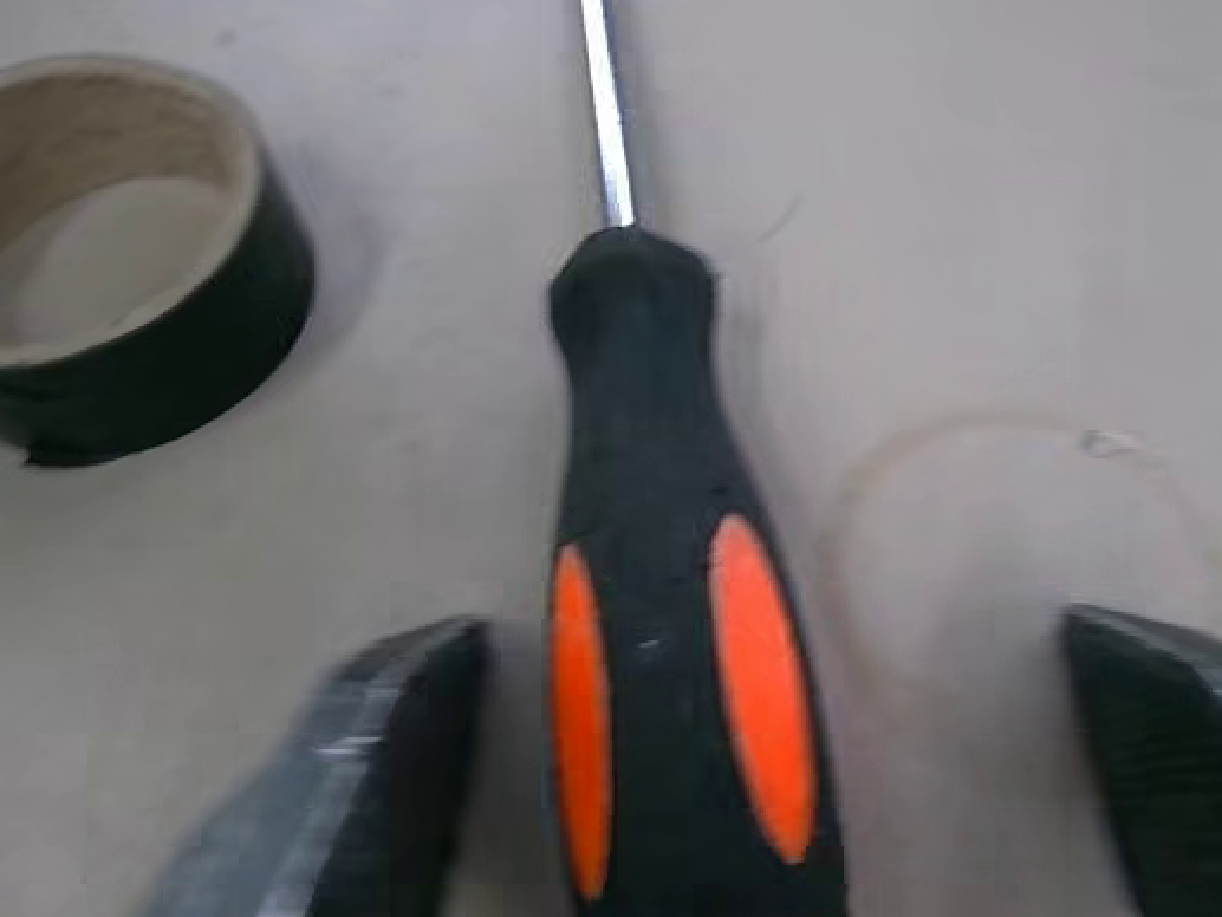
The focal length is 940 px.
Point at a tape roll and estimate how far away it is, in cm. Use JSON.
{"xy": [91, 376], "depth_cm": 10.4}
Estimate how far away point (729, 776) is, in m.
0.080
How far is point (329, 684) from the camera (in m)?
0.080
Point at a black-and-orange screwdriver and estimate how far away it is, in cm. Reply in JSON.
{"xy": [696, 785], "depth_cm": 8.0}
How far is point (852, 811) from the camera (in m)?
0.096
